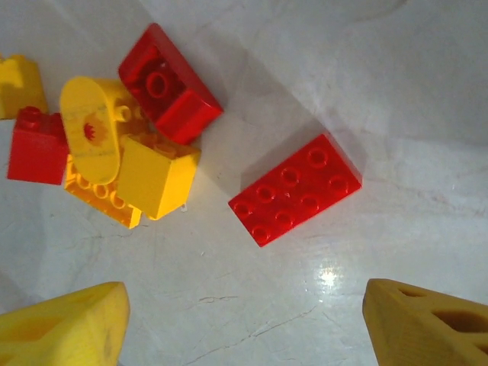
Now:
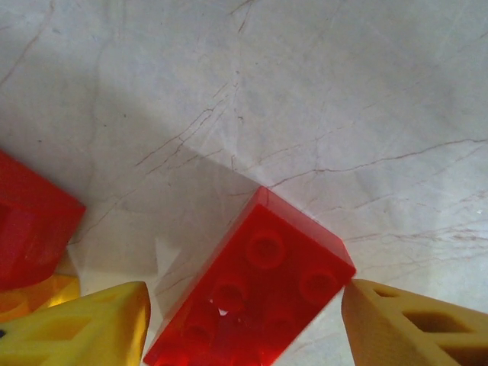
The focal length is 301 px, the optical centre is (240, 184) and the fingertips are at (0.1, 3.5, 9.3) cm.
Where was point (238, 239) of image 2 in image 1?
[304, 149]
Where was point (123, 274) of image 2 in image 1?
[228, 158]
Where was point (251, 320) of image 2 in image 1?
[295, 194]
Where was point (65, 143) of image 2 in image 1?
[223, 71]
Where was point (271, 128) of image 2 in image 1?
[344, 97]
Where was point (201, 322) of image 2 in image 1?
[269, 186]
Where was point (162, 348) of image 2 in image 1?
[241, 198]
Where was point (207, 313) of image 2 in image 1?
[274, 183]
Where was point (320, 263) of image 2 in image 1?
[343, 175]
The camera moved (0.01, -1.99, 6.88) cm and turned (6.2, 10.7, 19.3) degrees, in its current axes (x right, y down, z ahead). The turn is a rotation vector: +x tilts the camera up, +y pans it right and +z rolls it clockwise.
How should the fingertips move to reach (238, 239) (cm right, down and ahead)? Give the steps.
Match in image 1: (304, 149)
Lens distortion: small
Without the rotation = (304, 149) rotated by (-6.2, -10.7, -19.3) degrees = (238, 172)
Parallax in y = 172 − 239 = -67 px
Pixels from centre = 172 − 184 = -12 px
Depth = (focal length × move down − pixels from centre × move ahead) ÷ parallax = (301 × (-1.99) − (-12) × 6.88) ÷ (-67) = (-598.99 − (-82.56)) ÷ (-67) = -516.43 ÷ (-67) = 7.7 cm
Right of the camera = (x − centre x) × depth ÷ focal length = (238 − 240) × 7.7 ÷ 301 = -0.1 cm
Down from the camera = (y − centre y) × depth ÷ focal length = (239 − 184) × 7.7 ÷ 301 = 1.4 cm
Offset = (right, down, depth) − fingertips = (-0.1, 1.4, 7.7) − (0.1, 3.5, 9.3) = (-0.2, -2.1, -1.6) cm
Between the fingers? no
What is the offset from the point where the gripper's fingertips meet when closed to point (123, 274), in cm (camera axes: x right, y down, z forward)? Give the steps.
Match in image 1: (228, 158)
Lens distortion: small
Without the rotation = (228, 158) rotated by (-6.2, -10.7, -19.3) degrees = (169, 205)
Parallax in y = 205 − 274 = -69 px
Pixels from centre = 205 − 184 = 21 px
Depth = (focal length × move down − pixels from centre × move ahead) ÷ parallax = (301 × (-1.99) − 21 × 6.88) ÷ (-69) = (-598.99 − 144.48) ÷ (-69) = -743.47 ÷ (-69) = 10.8 cm
Right of the camera = (x − centre x) × depth ÷ focal length = (123 − 240) × 10.8 ÷ 301 = -4.2 cm
Down from the camera = (y − centre y) × depth ÷ focal length = (274 − 184) × 10.8 ÷ 301 = 3.2 cm
Offset = (right, down, depth) − fingertips = (-4.2, 3.2, 10.8) − (0.1, 3.5, 9.3) = (-4.3, -0.3, 1.5) cm
Between the fingers? maybe
